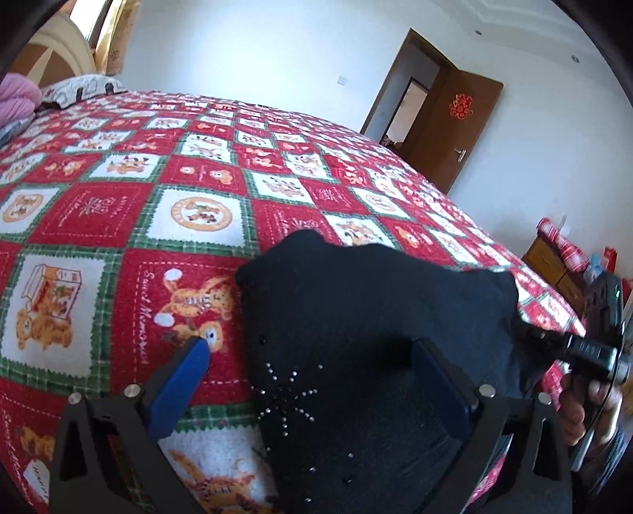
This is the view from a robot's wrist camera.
As for pixel (268, 74) and pixel (461, 244), the farther away is pixel (268, 74).
Measured point to point, pixel (116, 262) and pixel (461, 244) are 509 millimeters apart.
The distance from the camera to pixel (280, 288) is 132 millimeters.
Of pixel (156, 125) and pixel (116, 262), the more distant from the viewpoint is pixel (156, 125).
